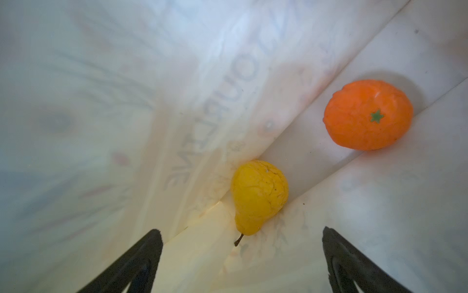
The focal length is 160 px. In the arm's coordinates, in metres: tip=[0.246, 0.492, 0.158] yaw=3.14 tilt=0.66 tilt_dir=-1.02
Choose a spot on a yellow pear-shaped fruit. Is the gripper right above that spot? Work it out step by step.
Yellow pear-shaped fruit: pixel (259, 183)
Spot straight below the gripper: (269, 201)
Offset right in the picture ≈ -0.010 m
Offset up in the picture ≈ 0.018 m
Picture right, in the arm's axes = (cos(yaw), sin(yaw)) = (cos(3.14), sin(3.14)) = (-1.000, 0.002)
Picture up, in the arm's axes = (-sin(yaw), cos(yaw)) = (-0.002, -1.000)
Move = offset right * picture right + offset up * picture up = -0.010 * (-1.000, 0.002) + 0.018 * (-0.002, -1.000) = (0.010, -0.018) m
Target = tip + move = (0.246, 0.492) + (0.010, -0.018) = (0.256, 0.474) m
Length of the move = sqrt(0.010^2 + (-0.018)^2) = 0.021 m
Lined up (within 0.02 m)? 0.021 >= 0.02, so no
